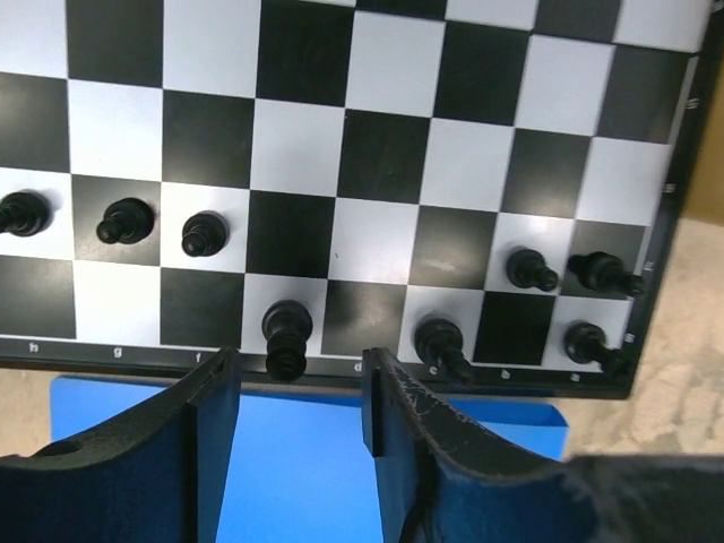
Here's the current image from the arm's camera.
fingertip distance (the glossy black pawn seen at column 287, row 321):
3 centimetres
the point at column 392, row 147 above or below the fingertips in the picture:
above
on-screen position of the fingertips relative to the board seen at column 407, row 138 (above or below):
below
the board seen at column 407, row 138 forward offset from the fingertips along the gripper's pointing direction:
7 centimetres
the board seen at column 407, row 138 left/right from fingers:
right: 3 centimetres
